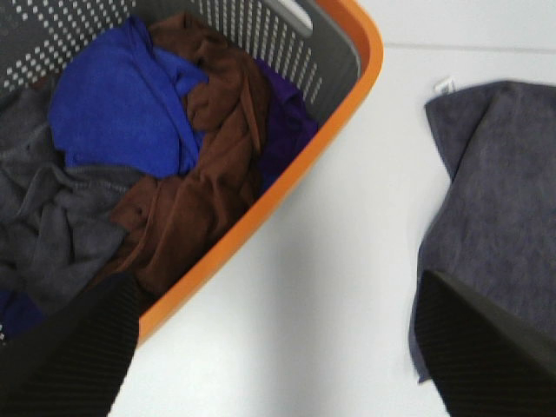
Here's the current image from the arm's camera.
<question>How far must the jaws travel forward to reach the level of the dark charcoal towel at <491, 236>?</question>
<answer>12.2 inches</answer>
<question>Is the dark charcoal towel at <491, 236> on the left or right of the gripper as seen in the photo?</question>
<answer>right</answer>
